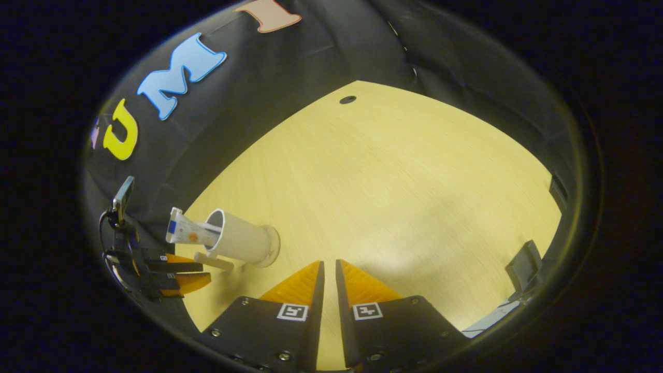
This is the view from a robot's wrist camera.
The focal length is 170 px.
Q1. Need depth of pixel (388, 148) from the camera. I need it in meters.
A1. Maybe 0.298 m.

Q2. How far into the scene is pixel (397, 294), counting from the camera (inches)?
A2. 3.4 in, roughly.

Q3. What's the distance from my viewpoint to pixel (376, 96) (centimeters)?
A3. Depth: 41.5 cm.

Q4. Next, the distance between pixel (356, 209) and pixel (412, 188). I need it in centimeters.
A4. About 9.6 cm.

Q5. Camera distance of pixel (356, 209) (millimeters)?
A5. Approximately 271 mm.

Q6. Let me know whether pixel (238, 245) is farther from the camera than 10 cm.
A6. yes

